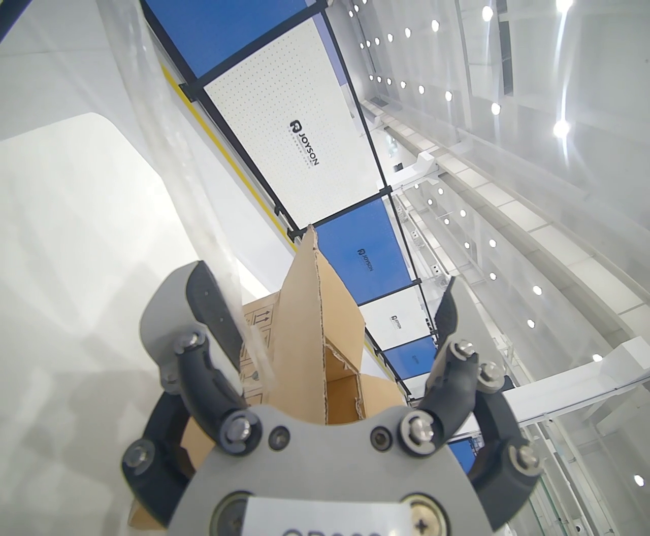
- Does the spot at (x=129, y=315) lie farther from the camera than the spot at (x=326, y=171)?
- no
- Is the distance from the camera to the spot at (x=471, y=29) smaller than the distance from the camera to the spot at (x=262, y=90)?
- no
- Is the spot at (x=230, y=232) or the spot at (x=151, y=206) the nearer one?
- the spot at (x=151, y=206)
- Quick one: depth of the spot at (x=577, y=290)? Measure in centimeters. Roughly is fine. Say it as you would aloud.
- five hundred seventy-three centimetres
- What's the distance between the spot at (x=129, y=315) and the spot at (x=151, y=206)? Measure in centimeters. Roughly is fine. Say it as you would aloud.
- nineteen centimetres
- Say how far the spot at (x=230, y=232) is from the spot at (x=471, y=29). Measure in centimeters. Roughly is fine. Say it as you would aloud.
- eight hundred ninety-six centimetres
